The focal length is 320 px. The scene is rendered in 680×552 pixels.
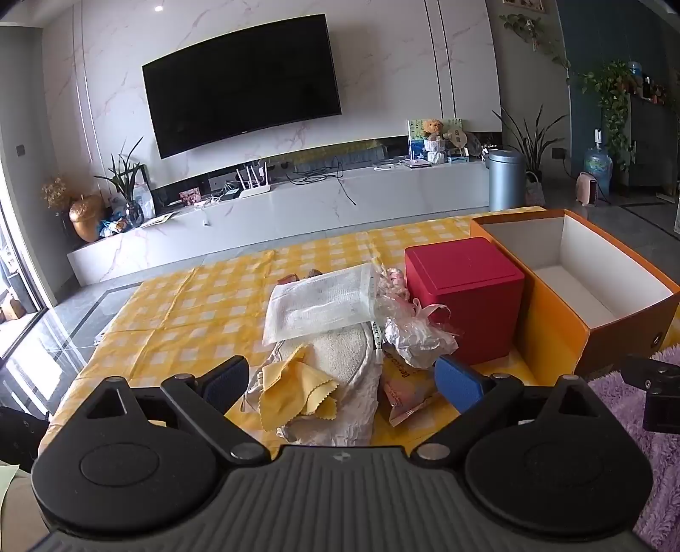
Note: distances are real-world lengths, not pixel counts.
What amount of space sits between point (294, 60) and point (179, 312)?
5.564 feet

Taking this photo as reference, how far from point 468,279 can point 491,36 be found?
234.6 centimetres

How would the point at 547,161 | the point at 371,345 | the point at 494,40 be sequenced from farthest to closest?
1. the point at 547,161
2. the point at 494,40
3. the point at 371,345

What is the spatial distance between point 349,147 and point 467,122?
87.0cm

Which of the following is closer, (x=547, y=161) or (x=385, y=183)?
(x=385, y=183)

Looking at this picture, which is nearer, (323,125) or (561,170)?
(323,125)

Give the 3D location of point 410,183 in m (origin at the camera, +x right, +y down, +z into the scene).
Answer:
(0.426, -0.618, 1.869)

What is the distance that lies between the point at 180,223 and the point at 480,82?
2272 millimetres

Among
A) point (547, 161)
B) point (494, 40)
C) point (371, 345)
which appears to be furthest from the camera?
point (547, 161)

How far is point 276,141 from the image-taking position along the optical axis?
190.5cm

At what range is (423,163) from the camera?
1.91 metres

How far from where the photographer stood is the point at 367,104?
5.993ft

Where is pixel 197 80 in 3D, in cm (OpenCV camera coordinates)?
(-90.2, -127.0, 154.0)

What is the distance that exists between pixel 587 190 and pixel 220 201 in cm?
260.1

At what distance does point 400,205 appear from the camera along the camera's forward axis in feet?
6.33

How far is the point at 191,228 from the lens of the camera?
1.88 metres

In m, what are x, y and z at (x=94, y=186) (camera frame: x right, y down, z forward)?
(-1.950, -0.761, 1.851)

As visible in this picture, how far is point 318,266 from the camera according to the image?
0.66 metres

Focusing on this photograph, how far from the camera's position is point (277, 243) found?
1.93 m

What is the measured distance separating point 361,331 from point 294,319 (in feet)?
0.27

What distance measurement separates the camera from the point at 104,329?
1.41 meters

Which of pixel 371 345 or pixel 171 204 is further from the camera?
pixel 171 204

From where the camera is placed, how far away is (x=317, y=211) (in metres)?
1.90
